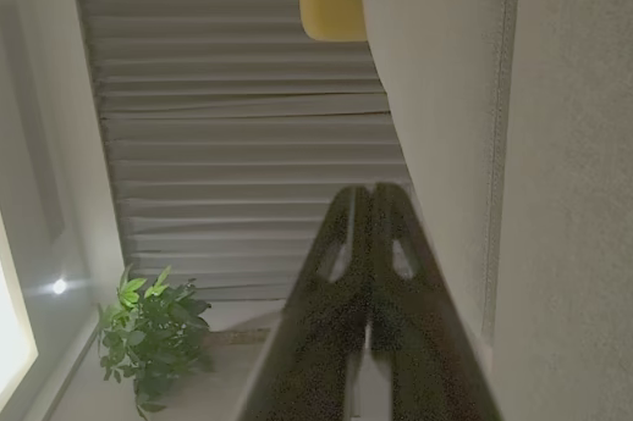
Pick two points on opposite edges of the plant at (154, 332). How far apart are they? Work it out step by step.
Actual span ≈ 72.3 cm
Endpoints: (105, 373), (196, 298)
Span in pixels = sqrt((196 - 105)^2 + (373 - 298)^2) = 118 px
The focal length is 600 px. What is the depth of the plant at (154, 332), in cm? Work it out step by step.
Depth = focal length * actual span / span in pixels = 600 * 72.3 / 118 = 367.6 cm
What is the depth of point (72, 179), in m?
4.09
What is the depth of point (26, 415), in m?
3.44
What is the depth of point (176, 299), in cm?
374.7
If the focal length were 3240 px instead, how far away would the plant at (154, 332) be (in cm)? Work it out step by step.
Depth = focal length * actual span / span in pixels = 3240 * 72.3 / 118 = 1985.2 cm
